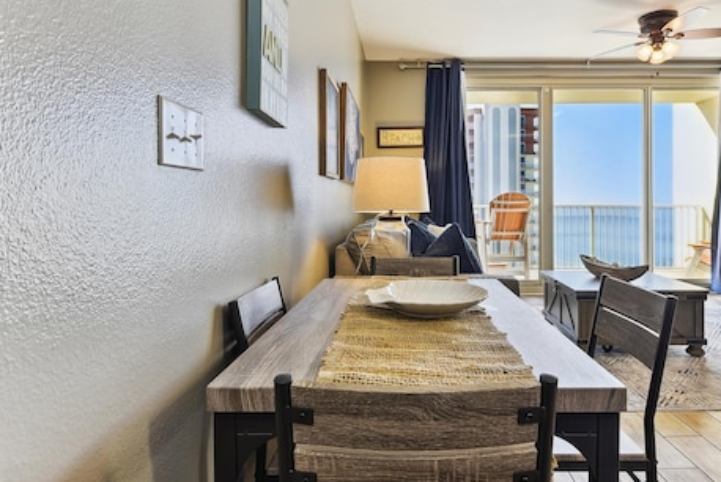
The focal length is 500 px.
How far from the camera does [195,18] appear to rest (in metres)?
0.99

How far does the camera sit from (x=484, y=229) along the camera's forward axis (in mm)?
5846

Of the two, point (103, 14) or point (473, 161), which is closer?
point (103, 14)

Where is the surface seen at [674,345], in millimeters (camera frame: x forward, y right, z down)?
(3307, 2165, 720)

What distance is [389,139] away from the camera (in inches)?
212

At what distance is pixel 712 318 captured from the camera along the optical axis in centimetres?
413

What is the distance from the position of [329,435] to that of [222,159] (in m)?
0.73

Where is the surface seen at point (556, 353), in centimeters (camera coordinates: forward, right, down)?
(100, 40, 23)

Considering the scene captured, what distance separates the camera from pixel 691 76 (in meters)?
5.11

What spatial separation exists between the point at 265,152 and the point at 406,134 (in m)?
4.01

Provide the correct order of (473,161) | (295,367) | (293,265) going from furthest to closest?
(473,161), (293,265), (295,367)

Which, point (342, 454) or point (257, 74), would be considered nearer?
point (342, 454)

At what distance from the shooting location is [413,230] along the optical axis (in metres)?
3.48

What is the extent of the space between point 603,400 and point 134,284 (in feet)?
2.48

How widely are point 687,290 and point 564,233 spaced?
10.8 feet

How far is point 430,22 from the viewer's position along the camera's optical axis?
4.13 metres

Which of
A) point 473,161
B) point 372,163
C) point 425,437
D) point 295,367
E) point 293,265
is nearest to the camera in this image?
point 425,437

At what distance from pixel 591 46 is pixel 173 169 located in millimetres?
4841

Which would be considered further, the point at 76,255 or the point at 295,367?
the point at 295,367

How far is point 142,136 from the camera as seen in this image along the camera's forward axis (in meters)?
0.81

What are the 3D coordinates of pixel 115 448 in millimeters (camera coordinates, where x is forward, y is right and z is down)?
(756, -334, 283)

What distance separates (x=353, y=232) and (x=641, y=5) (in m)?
2.92

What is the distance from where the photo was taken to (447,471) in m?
0.63
